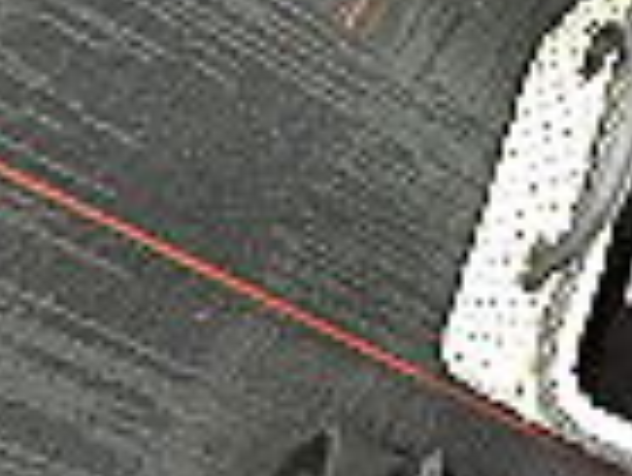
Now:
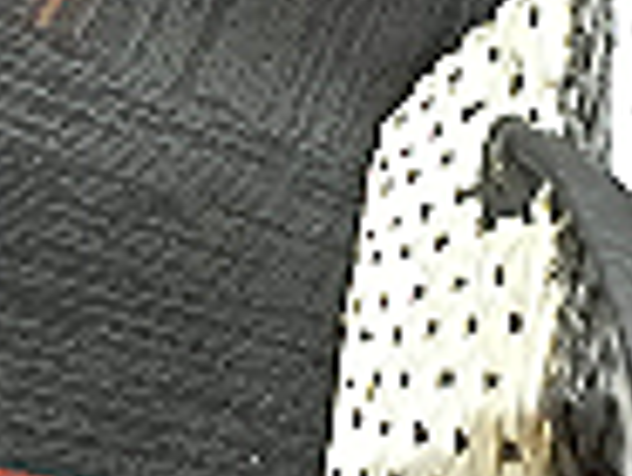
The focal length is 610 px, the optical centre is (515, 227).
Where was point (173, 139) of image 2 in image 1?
[413, 111]
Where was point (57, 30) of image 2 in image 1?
[353, 33]
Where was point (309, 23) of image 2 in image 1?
[506, 41]
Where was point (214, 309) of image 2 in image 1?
[422, 229]
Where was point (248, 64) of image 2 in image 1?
[465, 67]
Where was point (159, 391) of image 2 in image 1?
[383, 277]
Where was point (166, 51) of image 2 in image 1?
[415, 52]
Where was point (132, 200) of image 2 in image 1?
[383, 148]
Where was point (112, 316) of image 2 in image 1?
[362, 222]
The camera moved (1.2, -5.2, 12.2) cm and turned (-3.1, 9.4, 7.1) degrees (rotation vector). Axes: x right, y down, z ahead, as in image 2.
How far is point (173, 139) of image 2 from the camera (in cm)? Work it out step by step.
Same point in image 1: (413, 111)
Lens distortion: small
With the camera's turn undone = (413, 111) rotated by (3.1, -9.4, -7.1) degrees = (288, 91)
Parallax in x = 288 − 173 = 115 px
Pixels from centre = 288 − 515 = -227 px
Depth = (focal length × move right − pixels from centre × move ahead) / parallax = (610 × 1.2 − (-227) × 12.2) / 115 = (732 − (-2769.4)) / 115 = 3501.4 / 115 = 30.4 cm
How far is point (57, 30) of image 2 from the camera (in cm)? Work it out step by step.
Same point in image 1: (353, 33)
Lens distortion: small
With the camera's turn undone = (353, 33) rotated by (3.1, -9.4, -7.1) degrees = (208, 12)
Parallax in x = 208 − 57 = 151 px
Pixels from centre = 208 − 515 = -307 px
Depth = (focal length × move right − pixels from centre × move ahead) / parallax = (610 × 1.2 − (-307) × 12.2) / 151 = (732 − (-3745.4)) / 151 = 4477.4 / 151 = 29.7 cm
